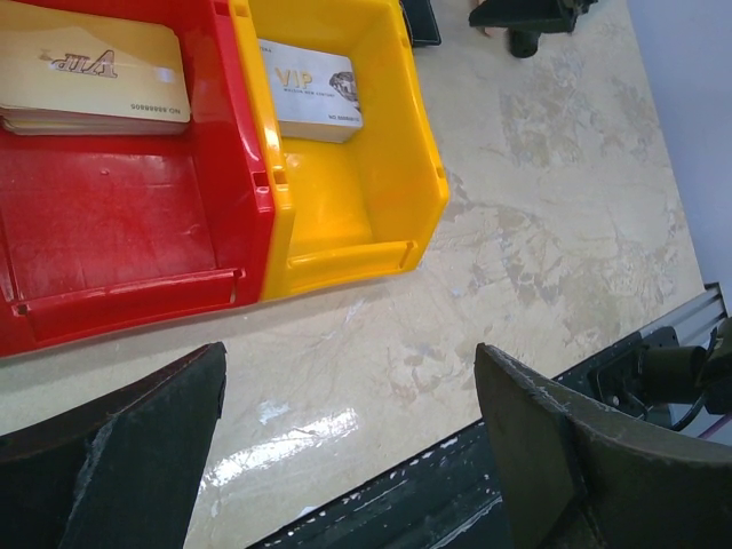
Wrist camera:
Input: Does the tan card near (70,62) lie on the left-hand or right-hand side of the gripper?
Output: left
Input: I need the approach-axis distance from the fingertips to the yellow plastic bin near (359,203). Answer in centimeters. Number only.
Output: 18.7
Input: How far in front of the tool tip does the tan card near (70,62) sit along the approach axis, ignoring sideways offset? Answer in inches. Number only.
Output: 5.9
